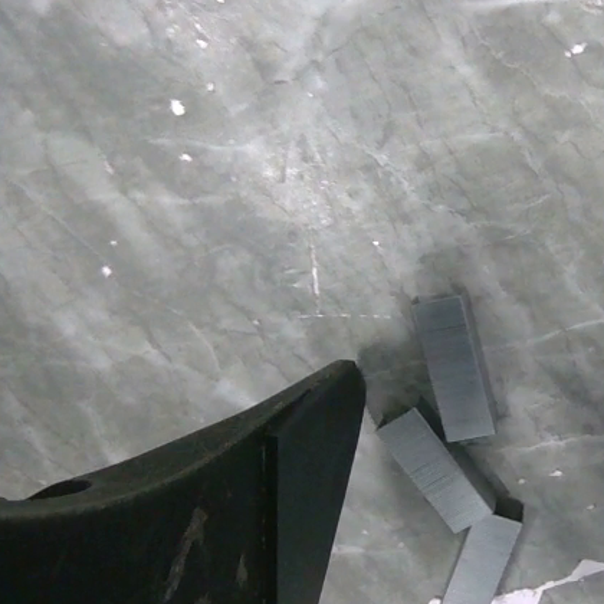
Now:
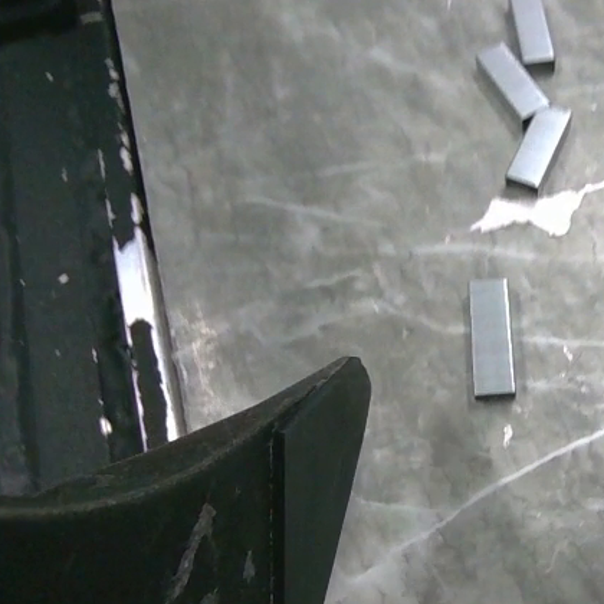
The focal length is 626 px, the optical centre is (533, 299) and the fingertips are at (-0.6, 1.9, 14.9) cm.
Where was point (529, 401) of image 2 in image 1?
out of view
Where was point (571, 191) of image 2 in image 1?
[527, 590]
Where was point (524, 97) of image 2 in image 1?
[453, 500]
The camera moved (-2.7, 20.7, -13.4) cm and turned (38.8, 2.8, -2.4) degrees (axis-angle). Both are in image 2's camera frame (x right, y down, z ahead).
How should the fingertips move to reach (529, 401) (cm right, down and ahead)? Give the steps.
In image 1: out of view, so can't triangulate
Depth by eye ≈ 19.0 cm
Right of the camera = (x − centre x) × depth / focal length = (529 − 533) × 19.0 / 626 = -0.1 cm
Down from the camera = (y − centre y) × depth / focal length = (401 − 299) × 19.0 / 626 = 3.1 cm
Offset = (right, down, depth) − fingertips = (-0.1, 3.1, 19.0) − (-0.6, 1.9, 14.9) = (0.5, 1.2, 4.1) cm
Between the fingers? no
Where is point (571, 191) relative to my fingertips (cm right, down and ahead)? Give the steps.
In image 1: (527, 590)
Lens distortion: small
Without the rotation = (527, 590) rotated by (-38.8, -2.8, 2.4) degrees = (431, 1569)
Shift in y = 1569 − 191 = 1378 px
Pixels from centre = 1569 − 299 = 1270 px
Depth = (focal length × move down − pixels from centre × move ahead) / shift = (626 × 20.7 − 1270 × (-13.4)) / 1378 = (12958.2 − (-17018)) / 1378 = 29976.2 / 1378 = 21.8 cm
Right of the camera = (x − centre x) × depth / focal length = (571 − 533) × 21.8 / 626 = 1.3 cm
Down from the camera = (y − centre y) × depth / focal length = (191 − 299) × 21.8 / 626 = -3.8 cm
Offset = (right, down, depth) − fingertips = (1.3, -3.8, 21.8) − (-0.6, 1.9, 14.9) = (1.9, -5.7, 6.9) cm
Between the fingers? no
